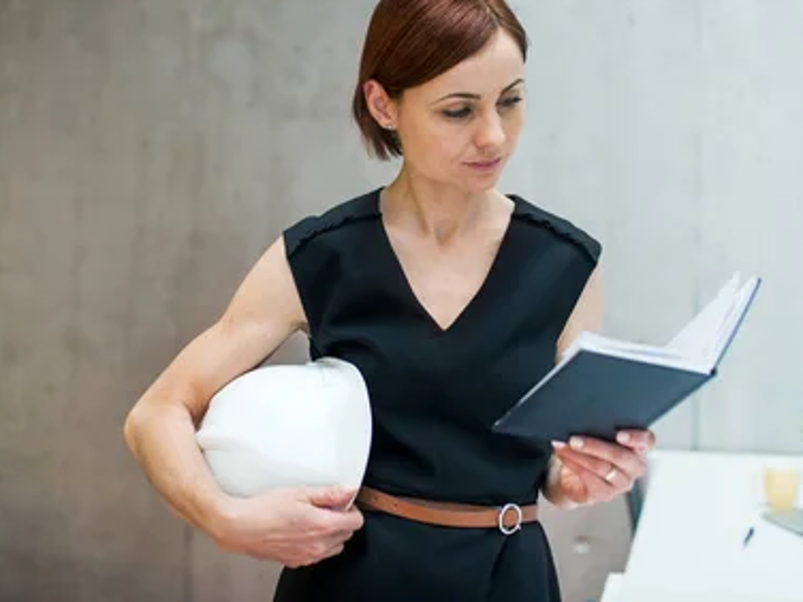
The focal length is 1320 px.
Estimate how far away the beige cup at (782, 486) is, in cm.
274.2
